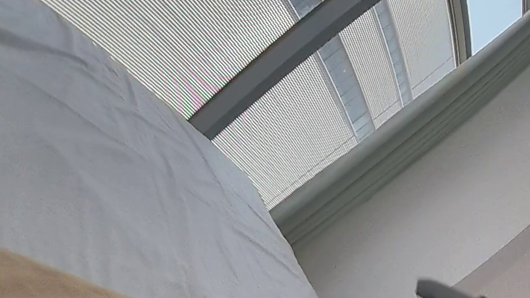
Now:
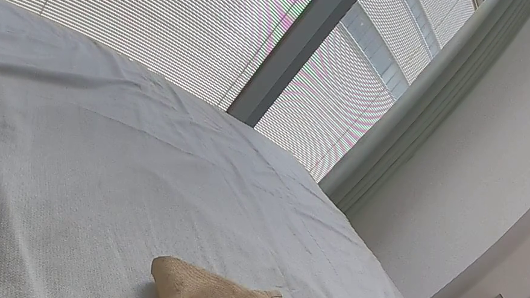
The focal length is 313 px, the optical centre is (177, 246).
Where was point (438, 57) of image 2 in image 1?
[409, 107]
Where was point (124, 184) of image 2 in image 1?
[5, 149]
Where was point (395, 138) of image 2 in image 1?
[352, 178]
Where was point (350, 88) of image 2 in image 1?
[316, 121]
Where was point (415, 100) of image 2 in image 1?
[379, 144]
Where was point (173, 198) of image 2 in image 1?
[67, 179]
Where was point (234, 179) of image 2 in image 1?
[163, 179]
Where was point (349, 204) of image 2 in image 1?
[297, 237]
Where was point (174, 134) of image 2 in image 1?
[106, 118]
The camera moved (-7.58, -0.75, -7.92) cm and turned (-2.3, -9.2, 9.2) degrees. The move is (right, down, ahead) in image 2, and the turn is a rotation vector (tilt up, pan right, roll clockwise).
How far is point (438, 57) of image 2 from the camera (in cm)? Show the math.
Same point in image 1: (409, 107)
Lens distortion: too large to triangulate
Depth by eye ≈ 123.7 cm
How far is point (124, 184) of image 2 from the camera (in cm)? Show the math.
Same point in image 1: (5, 149)
Lens distortion: too large to triangulate
Depth by eye ≈ 38.9 cm
